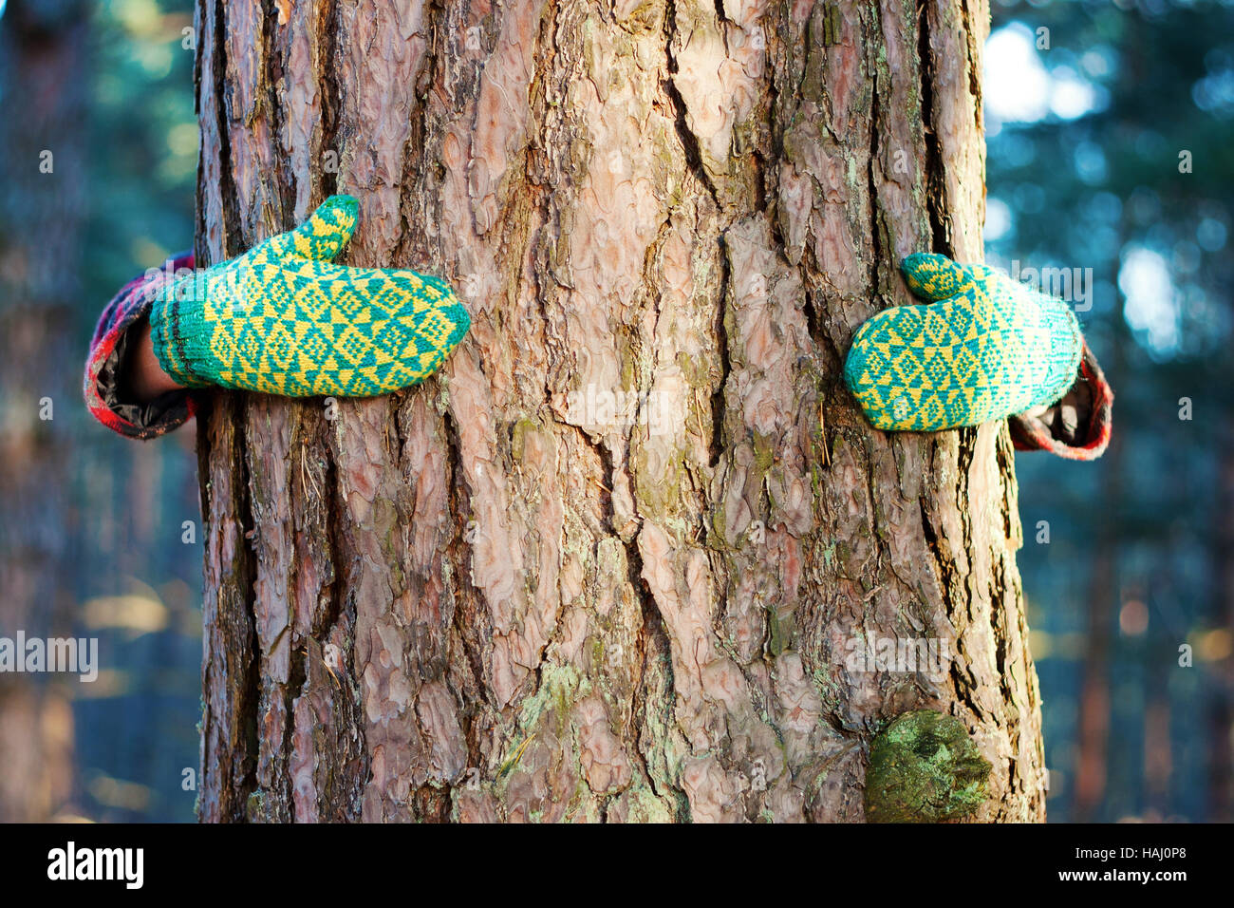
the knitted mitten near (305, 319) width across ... 12.7 cm.
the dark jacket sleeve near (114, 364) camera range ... 86.2 cm.
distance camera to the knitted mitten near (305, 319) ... 75.3 cm.
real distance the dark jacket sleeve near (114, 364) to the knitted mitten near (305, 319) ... 20.6 cm.
